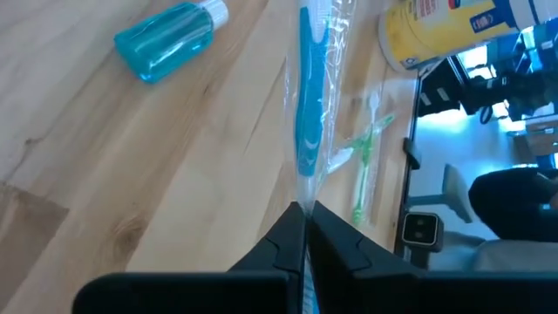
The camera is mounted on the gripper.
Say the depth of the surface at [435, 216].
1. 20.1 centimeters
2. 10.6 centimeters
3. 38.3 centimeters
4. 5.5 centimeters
3. 38.3 centimeters
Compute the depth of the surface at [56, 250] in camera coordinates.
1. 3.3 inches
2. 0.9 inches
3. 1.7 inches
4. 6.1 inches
4. 6.1 inches
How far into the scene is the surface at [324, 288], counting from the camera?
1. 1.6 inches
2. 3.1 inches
2. 3.1 inches
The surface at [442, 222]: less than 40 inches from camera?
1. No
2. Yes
2. Yes
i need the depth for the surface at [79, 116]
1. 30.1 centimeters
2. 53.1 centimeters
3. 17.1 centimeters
3. 17.1 centimeters
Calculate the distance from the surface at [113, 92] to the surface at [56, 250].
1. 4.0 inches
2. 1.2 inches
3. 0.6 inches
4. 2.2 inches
1. 4.0 inches
